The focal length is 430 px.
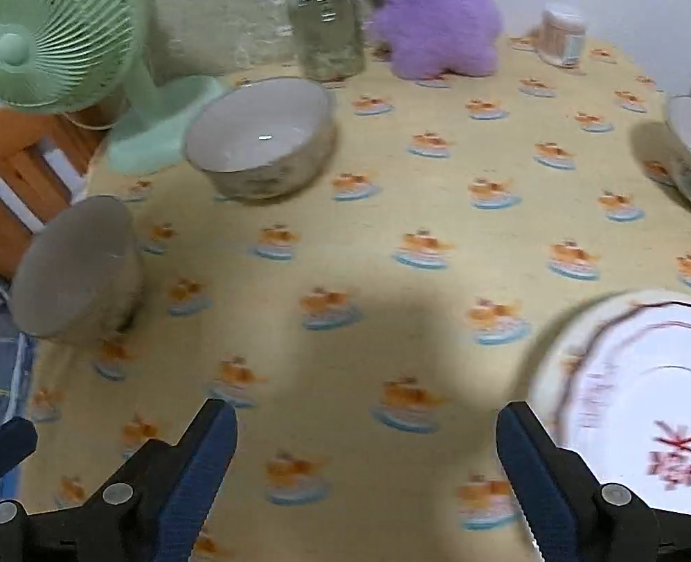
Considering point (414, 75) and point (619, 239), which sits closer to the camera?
point (619, 239)

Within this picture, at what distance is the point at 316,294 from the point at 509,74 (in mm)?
344

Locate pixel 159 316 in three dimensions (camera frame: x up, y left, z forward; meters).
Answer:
(-0.027, 0.148, 0.316)

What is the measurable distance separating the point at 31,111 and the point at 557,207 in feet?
1.605

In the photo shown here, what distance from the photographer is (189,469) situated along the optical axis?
0.082 metres

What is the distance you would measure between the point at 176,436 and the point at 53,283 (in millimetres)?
164

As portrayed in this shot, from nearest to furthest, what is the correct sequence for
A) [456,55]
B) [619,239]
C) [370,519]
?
[370,519], [619,239], [456,55]

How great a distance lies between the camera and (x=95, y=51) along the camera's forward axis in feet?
0.875

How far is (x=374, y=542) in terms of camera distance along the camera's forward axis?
21.0 centimetres

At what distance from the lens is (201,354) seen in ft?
0.961

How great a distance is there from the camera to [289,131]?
1.185 feet

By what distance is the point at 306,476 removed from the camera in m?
0.237

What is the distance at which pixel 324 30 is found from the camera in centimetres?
39.2

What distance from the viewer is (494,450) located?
0.227 metres

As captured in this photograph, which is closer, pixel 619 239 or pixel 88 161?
pixel 619 239

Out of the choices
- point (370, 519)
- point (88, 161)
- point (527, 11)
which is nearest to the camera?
point (370, 519)

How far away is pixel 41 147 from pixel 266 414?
61.2cm

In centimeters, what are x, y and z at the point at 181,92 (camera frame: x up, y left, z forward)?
(23.3, 20.3, 46.3)

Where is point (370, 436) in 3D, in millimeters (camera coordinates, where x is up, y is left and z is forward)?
(-94, -14, 245)

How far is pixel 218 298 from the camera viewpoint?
1.037 ft

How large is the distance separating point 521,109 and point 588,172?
0.102 meters

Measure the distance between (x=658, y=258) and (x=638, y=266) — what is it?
0.025 m

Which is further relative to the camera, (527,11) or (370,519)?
(527,11)
